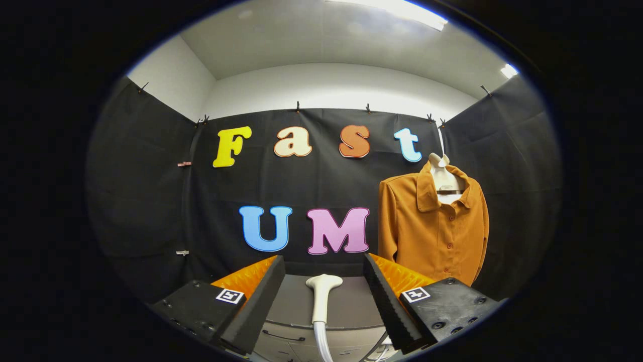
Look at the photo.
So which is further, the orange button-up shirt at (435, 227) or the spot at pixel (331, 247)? the spot at pixel (331, 247)
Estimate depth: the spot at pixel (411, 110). about 1.116 m
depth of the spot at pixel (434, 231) about 0.379 m
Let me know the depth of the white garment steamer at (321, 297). about 0.339 m
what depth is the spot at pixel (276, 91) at about 1.100 m
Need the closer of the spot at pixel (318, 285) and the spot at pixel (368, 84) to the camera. the spot at pixel (318, 285)
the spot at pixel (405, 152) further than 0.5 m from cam yes
